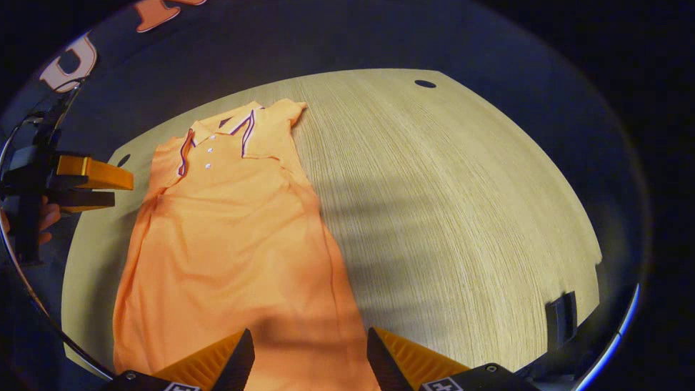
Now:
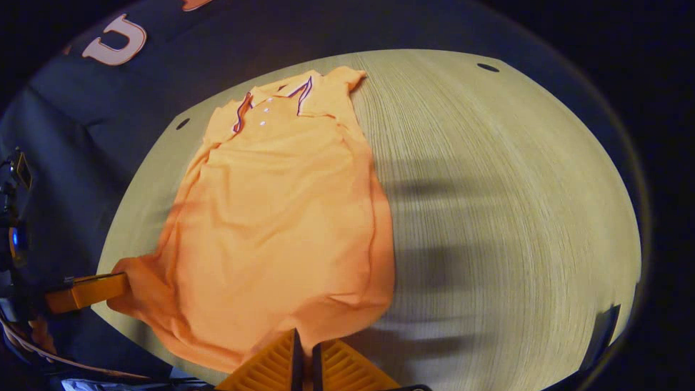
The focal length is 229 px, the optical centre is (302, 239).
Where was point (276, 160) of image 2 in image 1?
[227, 208]
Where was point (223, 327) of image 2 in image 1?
hidden
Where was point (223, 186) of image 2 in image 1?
[179, 237]
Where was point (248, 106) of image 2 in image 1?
[191, 145]
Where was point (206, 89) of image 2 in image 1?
[146, 122]
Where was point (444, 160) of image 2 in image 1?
[386, 197]
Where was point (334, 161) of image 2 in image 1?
[284, 208]
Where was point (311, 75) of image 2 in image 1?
[253, 108]
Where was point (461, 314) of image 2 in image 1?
[418, 331]
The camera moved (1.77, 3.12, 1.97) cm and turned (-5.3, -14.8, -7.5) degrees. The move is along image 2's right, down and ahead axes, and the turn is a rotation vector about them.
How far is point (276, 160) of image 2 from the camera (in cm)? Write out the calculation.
Same point in image 1: (227, 208)
Lens distortion: too large to triangulate
Estimated depth ≈ 26.0 cm
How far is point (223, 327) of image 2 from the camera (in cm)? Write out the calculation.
Same point in image 1: hidden, so can't triangulate
Estimated depth ≈ 19.8 cm
